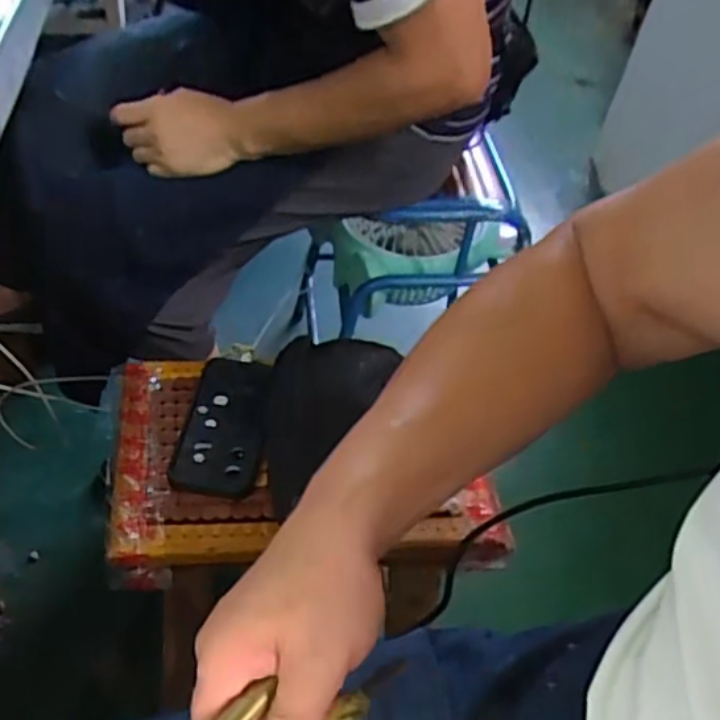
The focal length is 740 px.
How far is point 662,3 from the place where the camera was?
6.709 feet

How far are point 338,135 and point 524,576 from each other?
19.13 inches

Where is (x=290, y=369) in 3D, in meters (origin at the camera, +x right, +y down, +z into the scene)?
(-0.075, 0.013, 0.753)

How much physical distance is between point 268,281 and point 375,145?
51.9 cm

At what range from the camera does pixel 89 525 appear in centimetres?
117.9

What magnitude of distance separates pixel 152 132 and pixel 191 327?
27.1 cm

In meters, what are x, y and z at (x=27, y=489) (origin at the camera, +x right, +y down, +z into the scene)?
(-0.585, 0.226, 1.203)

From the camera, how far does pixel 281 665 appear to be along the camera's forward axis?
29.7 cm

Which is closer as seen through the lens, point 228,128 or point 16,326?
point 228,128

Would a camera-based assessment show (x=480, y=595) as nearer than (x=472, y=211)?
Yes

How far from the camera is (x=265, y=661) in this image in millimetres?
302

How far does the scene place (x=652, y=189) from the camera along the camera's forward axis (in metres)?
0.38

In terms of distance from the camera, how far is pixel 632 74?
2.21 meters

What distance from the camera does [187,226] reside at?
36.06 inches

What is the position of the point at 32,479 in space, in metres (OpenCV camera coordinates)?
(-0.585, 0.211, 1.227)

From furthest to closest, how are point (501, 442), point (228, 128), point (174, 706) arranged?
point (228, 128) > point (174, 706) > point (501, 442)

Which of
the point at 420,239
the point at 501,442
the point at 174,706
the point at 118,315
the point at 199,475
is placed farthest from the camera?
the point at 420,239

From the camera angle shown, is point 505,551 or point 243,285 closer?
point 505,551

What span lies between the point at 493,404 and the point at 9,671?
3.024 feet

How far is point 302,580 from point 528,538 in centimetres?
42.1

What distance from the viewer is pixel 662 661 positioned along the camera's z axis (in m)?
0.32

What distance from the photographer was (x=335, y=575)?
0.31 m

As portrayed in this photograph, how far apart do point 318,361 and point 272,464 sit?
12.0 centimetres
